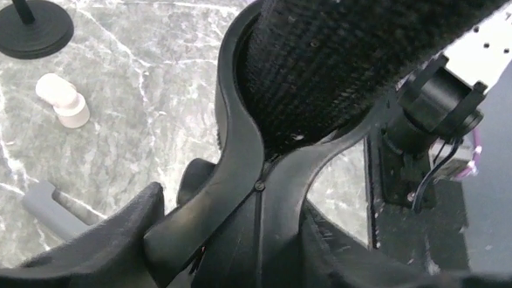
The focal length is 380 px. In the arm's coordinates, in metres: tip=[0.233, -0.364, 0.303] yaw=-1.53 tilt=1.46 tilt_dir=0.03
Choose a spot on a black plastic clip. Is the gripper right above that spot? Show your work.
Black plastic clip: at (249, 202)
Spot straight below the gripper: (232, 194)
Offset right in the picture ≈ 0.002 m
Offset up in the picture ≈ -0.020 m
Picture right, in the arm's axes = (cos(yaw), sin(yaw)) = (cos(-1.53), sin(-1.53)) = (0.041, -0.999)
Picture up, in the arm's axes = (-sin(yaw), cos(yaw)) = (0.999, 0.041)
Move = offset right * picture right + offset up * picture up = 0.002 * (0.041, -0.999) + (-0.020) * (0.999, 0.041) = (-0.020, -0.003) m
New position = tip + move = (0.233, -0.364) + (-0.020, -0.003) = (0.213, -0.367) m
Distance to move = sqrt((-0.020)^2 + (-0.003)^2) = 0.02022 m
Lined up (within 0.02 m)? 0.02022 >= 0.02, so no
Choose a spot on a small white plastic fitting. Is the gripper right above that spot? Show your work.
Small white plastic fitting: at (64, 99)
Spot straight below the gripper: (232, 194)
Offset right in the picture ≈ -0.190 m
Offset up in the picture ≈ 0.224 m
Picture right, in the arm's axes = (cos(yaw), sin(yaw)) = (cos(-1.53), sin(-1.53)) = (0.041, -0.999)
Picture up, in the arm's axes = (-sin(yaw), cos(yaw)) = (0.999, 0.041)
Move = offset right * picture right + offset up * picture up = -0.190 * (0.041, -0.999) + 0.224 * (0.999, 0.041) = (0.216, 0.199) m
New position = tip + move = (0.233, -0.364) + (0.216, 0.199) = (0.449, -0.165) m
Distance to move = sqrt(0.216^2 + 0.199^2) = 0.294 m
Lined up (within 0.02 m)? 0.294 >= 0.02, so no
